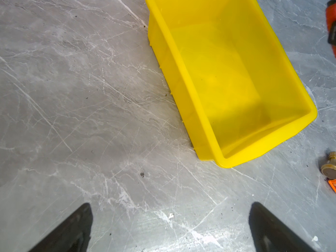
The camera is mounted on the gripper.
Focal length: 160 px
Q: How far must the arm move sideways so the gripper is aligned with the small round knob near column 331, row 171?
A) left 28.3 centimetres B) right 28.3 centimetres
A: B) right 28.3 centimetres
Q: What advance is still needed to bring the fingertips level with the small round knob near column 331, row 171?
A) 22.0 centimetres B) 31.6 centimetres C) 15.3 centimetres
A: C) 15.3 centimetres
